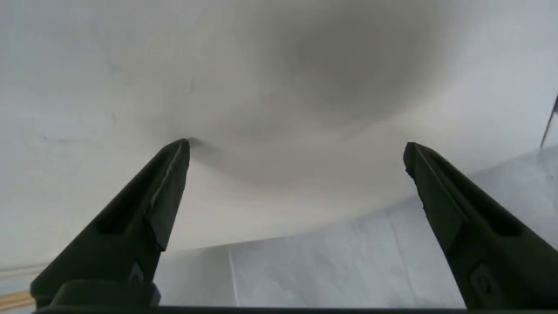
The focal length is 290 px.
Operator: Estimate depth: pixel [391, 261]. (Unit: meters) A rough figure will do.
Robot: 0.63 m
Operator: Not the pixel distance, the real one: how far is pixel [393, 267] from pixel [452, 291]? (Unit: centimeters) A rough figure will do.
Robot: 12 cm
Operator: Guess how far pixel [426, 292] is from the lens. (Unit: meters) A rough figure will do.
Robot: 0.58 m
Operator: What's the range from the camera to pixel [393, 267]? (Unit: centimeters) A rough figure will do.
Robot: 63 cm
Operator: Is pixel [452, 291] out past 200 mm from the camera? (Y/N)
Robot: Y
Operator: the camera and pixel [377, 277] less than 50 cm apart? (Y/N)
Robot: N
